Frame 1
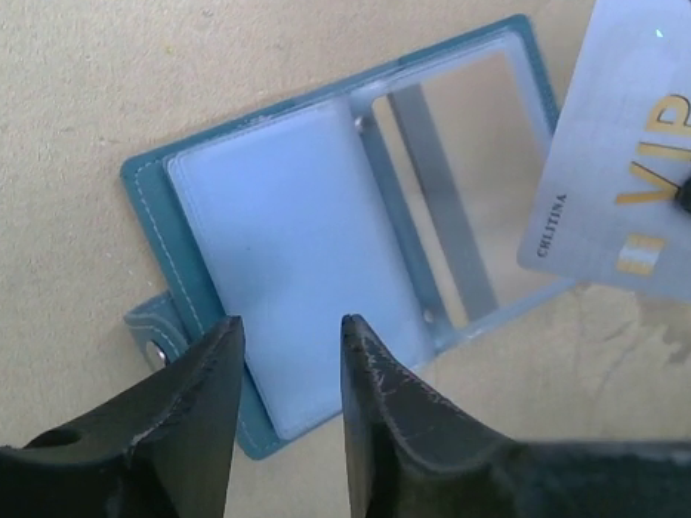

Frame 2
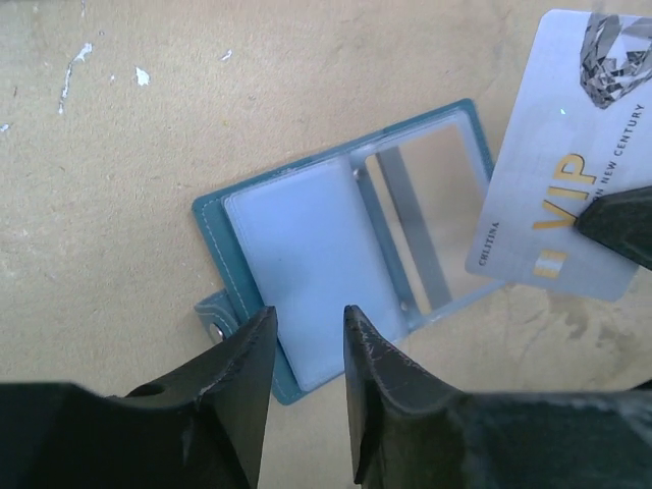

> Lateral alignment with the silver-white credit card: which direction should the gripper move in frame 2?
right
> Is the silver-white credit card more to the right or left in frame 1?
right
